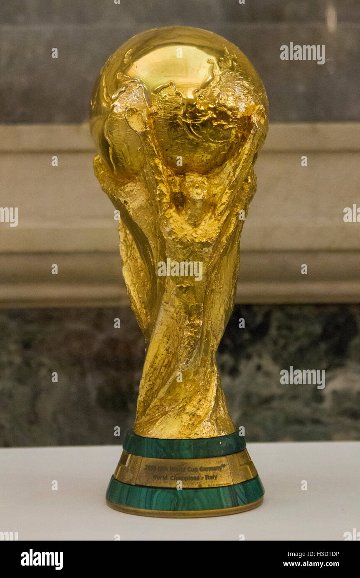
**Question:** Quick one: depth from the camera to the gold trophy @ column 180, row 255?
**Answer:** About 31.9 in from the camera.

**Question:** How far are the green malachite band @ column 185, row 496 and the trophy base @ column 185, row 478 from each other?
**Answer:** roughly 0.5 in

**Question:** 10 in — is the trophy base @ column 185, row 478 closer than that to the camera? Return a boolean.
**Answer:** False

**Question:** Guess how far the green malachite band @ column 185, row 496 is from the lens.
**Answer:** 31.3 in.

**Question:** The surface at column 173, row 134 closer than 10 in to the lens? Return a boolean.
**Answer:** False

